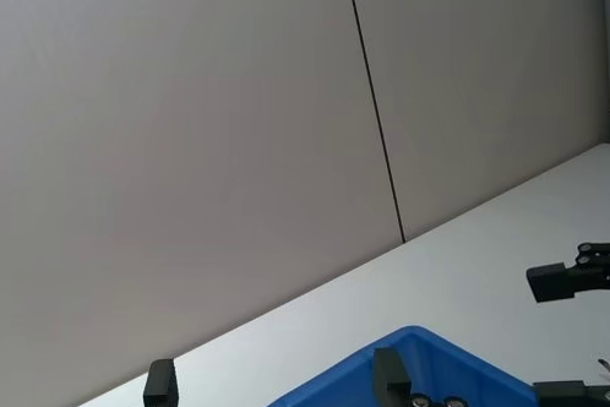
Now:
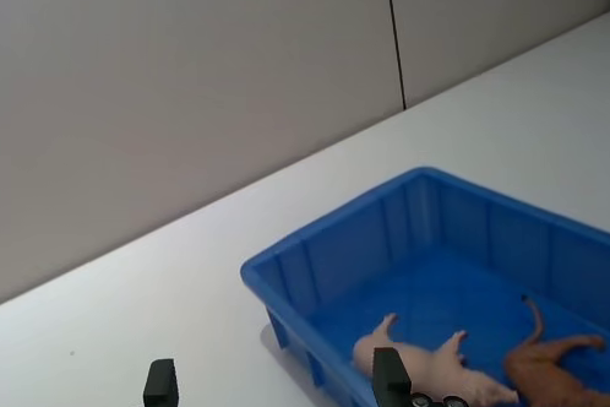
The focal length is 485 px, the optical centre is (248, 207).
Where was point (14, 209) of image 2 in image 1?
[8, 350]
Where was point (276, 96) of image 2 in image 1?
[274, 233]
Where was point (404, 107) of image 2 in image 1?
[403, 239]
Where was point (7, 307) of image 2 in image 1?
out of view
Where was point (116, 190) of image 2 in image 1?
[113, 329]
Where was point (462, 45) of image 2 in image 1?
[457, 179]
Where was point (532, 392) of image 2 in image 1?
out of view
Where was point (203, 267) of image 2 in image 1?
out of view
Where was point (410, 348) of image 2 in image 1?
out of view
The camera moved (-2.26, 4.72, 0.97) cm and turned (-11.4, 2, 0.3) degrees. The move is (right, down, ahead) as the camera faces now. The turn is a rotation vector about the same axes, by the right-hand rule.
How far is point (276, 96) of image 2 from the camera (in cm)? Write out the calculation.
Match in image 1: (274, 233)
Lens distortion: small
With the camera's turn undone = (274, 233) rotated by (11.4, -2, -0.3) degrees = (257, 136)
Disparity in y = 136 − 96 = 40 px
Pixels from centre = 136 − 207 = -71 px
Depth = (focal length × move down − pixels from centre × move ahead) / disparity = (485 × 4.72 − (-71) × 0.97) / 40 = (2289.2 − (-68.87)) / 40 = 2358.07 / 40 = 59.0 cm
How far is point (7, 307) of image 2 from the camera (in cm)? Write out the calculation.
Match in image 1: out of view, so can't triangulate
Depth ≈ 51.0 cm
